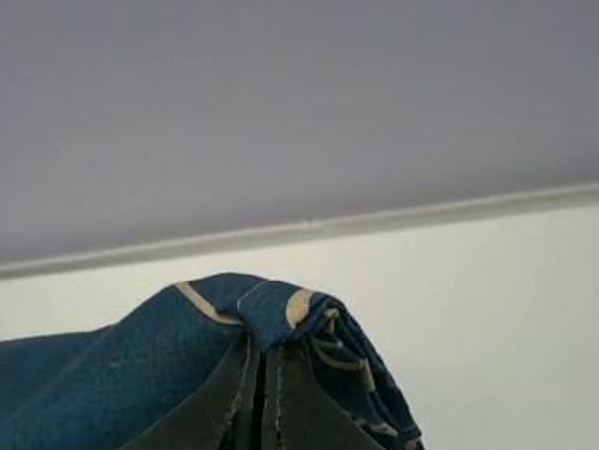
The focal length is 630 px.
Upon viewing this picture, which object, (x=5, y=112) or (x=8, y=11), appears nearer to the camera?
(x=8, y=11)

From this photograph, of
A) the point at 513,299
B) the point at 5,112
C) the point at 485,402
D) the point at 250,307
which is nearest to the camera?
the point at 250,307

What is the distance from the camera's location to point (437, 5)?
20.92 inches

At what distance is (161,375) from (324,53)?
1.521 feet

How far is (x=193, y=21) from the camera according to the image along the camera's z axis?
22.20 inches

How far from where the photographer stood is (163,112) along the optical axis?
0.651 m

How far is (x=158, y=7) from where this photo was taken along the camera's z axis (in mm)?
556

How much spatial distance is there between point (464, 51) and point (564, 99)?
0.110 m

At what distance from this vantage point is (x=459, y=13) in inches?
21.05

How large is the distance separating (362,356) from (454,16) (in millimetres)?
450

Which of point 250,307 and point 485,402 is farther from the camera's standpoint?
point 485,402

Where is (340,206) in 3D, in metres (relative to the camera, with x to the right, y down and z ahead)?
(0.047, -0.021, 0.738)

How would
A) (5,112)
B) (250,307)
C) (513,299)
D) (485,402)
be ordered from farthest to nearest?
1. (5,112)
2. (513,299)
3. (485,402)
4. (250,307)

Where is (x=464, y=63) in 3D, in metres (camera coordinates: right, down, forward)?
(0.147, -0.144, 0.572)

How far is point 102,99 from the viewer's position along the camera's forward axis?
0.646m

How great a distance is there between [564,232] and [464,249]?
3.93 inches

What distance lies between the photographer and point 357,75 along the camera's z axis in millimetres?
593

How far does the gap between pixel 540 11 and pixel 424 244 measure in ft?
0.848

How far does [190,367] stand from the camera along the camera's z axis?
15.9 centimetres

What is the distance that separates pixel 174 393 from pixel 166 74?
499 millimetres

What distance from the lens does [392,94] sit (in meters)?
0.606

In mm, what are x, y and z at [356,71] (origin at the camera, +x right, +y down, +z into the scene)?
(52, -141, 589)

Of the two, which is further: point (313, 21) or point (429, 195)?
point (429, 195)
